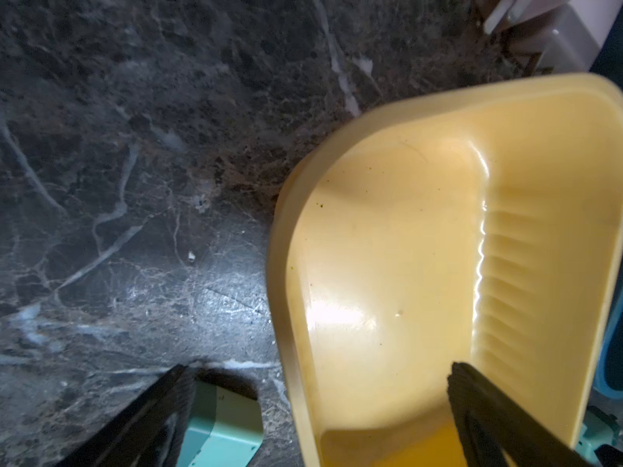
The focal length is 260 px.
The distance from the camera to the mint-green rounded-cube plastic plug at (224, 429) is 0.14 m.
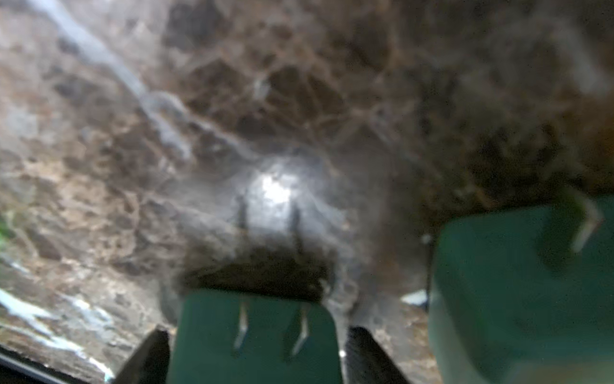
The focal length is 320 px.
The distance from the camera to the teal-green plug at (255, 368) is 0.07 m.
